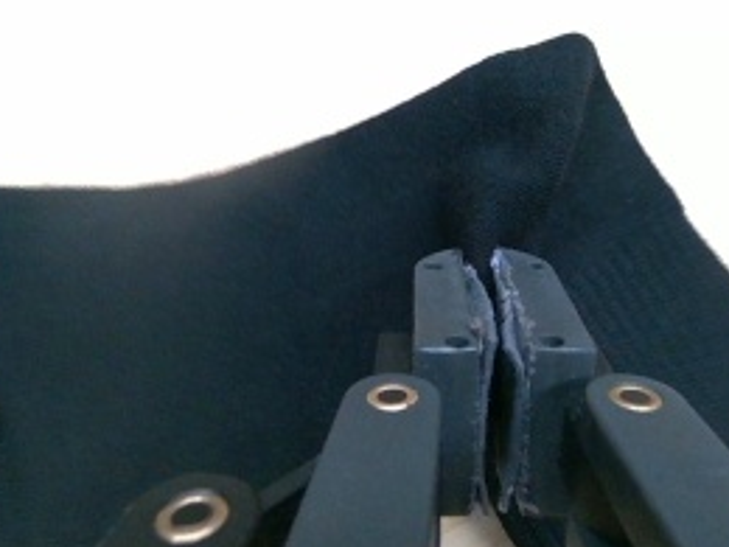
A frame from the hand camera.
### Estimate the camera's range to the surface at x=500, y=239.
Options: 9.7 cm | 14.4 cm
14.4 cm

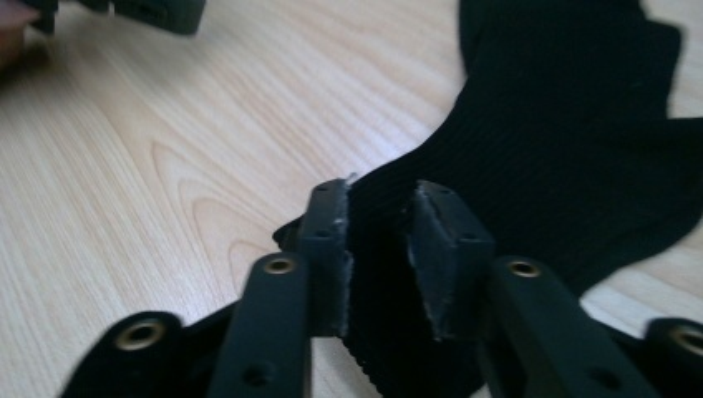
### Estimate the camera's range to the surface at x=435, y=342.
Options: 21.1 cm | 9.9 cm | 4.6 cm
9.9 cm

